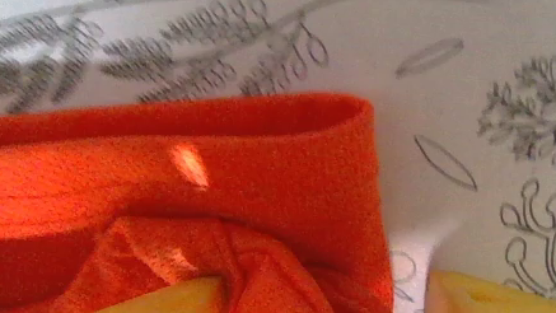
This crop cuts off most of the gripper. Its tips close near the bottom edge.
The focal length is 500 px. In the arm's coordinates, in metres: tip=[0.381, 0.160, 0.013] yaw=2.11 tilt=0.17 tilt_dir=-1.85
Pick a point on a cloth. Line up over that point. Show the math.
Cloth: at (51, 218)
Going straight down, the gripper lands at: (328, 298)
Error right in the picture ≈ -0.049 m
Error up in the picture ≈ 0.017 m
Picture right, in the arm's axes = (cos(yaw), sin(yaw)) = (cos(2.11), sin(2.11)) = (-0.513, 0.858)
Picture up, in the arm's axes = (-sin(yaw), cos(yaw)) = (-0.858, -0.513)
Move = error right * picture right + error up * picture up = -0.049 * (-0.513, 0.858) + 0.017 * (-0.858, -0.513) = (0.011, -0.051) m
Goal = tip + move = (0.381, 0.160) + (0.011, -0.051) = (0.392, 0.109) m
Distance to move = sqrt(0.011^2 + (-0.051)^2) = 0.052 m
Lined up already (within 0.02 m)? 0.052 >= 0.02, so no
